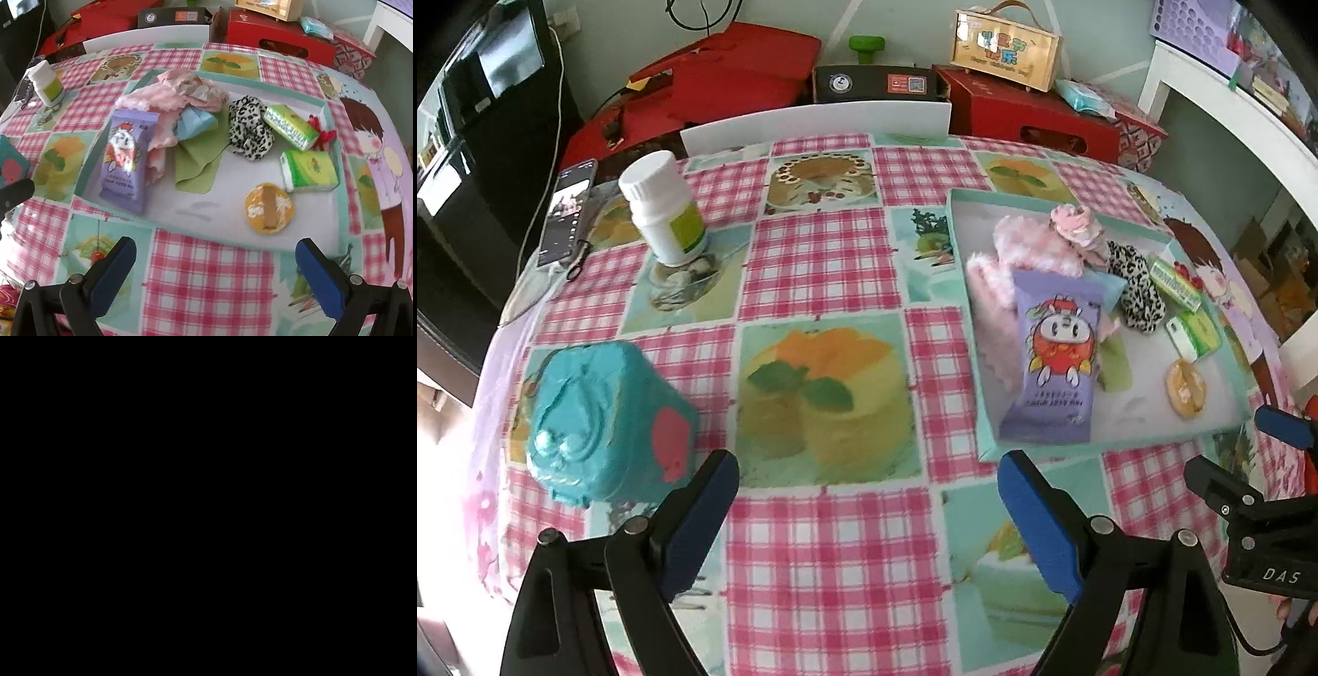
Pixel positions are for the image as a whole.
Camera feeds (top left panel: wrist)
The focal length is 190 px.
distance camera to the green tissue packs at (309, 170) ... 7.4 in.
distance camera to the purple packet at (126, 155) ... 6.9 in.
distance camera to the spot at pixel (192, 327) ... 5.1 in.
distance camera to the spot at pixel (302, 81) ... 12.7 in.
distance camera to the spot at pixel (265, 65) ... 13.4 in.
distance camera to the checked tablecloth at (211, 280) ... 6.2 in.
